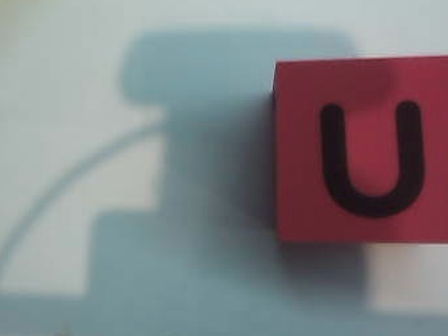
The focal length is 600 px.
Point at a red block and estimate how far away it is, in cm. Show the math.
Location: (372, 132)
Opposite edges: (373, 60), (377, 242)
Size in pixels = sqrt((377 - 373)**2 + (242 - 60)**2) = 182 px
Physical size ~ 4.9 cm
Depth = focal length * physical size / size in pixels = 600 * 4.9 / 182 = 16.2 cm
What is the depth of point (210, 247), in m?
0.214
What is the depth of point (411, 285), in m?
0.203
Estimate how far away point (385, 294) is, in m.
0.204
